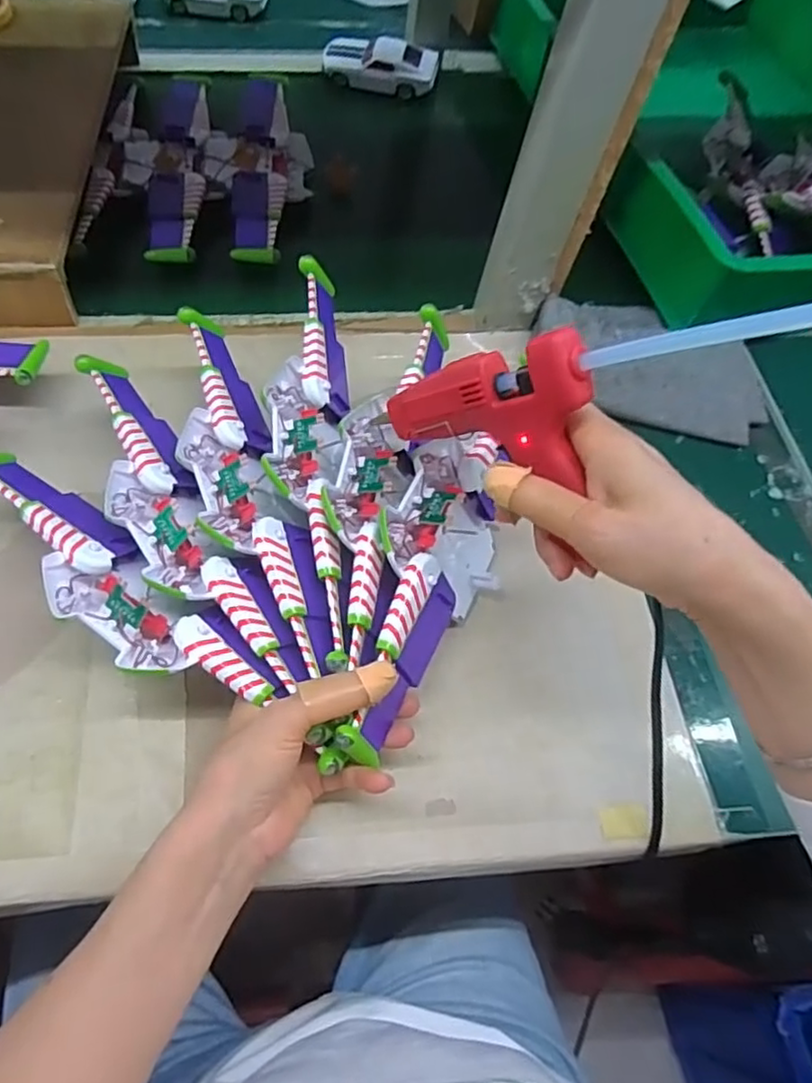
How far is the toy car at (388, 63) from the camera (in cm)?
74.0
